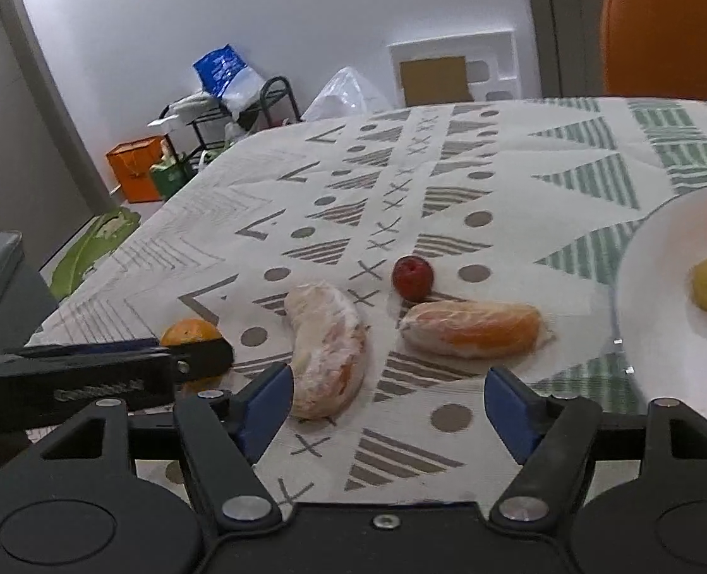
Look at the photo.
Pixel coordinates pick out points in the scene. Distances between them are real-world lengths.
As the crow flies, pixel (73, 47) to pixel (248, 60) is 121 cm.
In this image, the depth of pixel (45, 35) is roughly 191 cm.
Looking through the camera, pixel (384, 390) is about 22 cm away.
